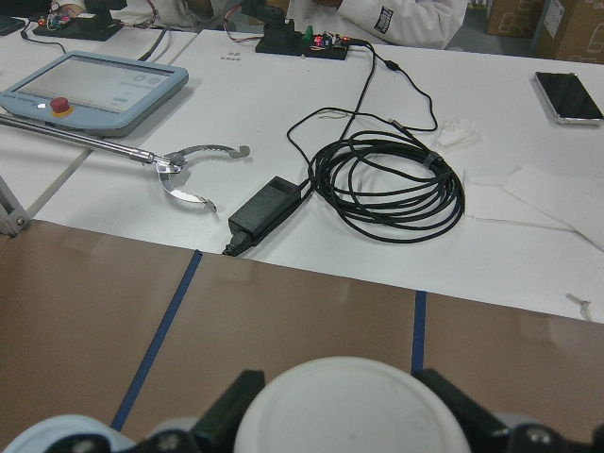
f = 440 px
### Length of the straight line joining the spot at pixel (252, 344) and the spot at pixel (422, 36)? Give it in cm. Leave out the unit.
101.4

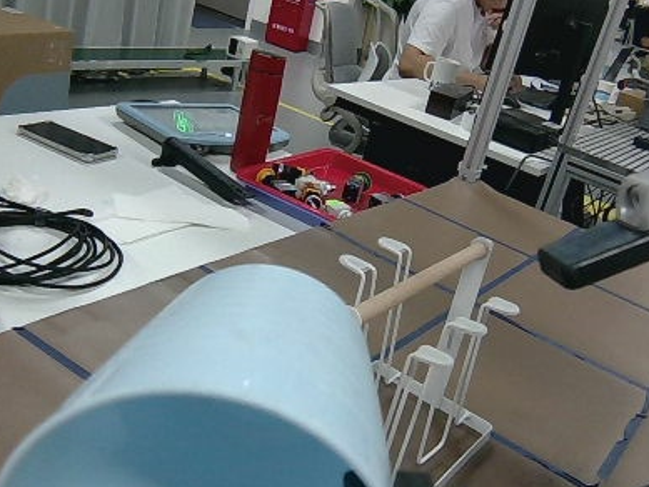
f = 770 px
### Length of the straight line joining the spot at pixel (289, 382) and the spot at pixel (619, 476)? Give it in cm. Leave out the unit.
66.9

